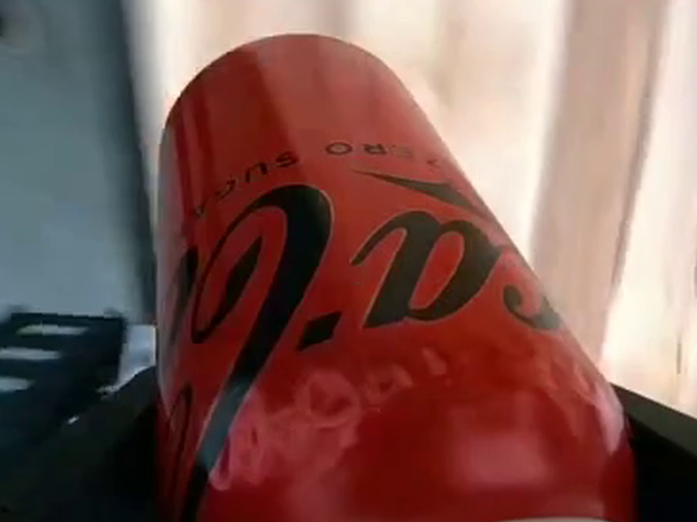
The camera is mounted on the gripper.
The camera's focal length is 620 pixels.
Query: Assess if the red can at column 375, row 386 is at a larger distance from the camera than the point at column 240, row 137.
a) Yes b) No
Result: b) No
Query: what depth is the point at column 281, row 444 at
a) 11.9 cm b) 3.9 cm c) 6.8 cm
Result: c) 6.8 cm
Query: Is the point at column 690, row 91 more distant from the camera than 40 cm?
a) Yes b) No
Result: b) No
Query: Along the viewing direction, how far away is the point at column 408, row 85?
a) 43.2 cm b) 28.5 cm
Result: b) 28.5 cm
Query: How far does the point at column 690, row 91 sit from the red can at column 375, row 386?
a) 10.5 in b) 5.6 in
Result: a) 10.5 in
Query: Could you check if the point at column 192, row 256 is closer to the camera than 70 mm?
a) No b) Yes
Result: a) No
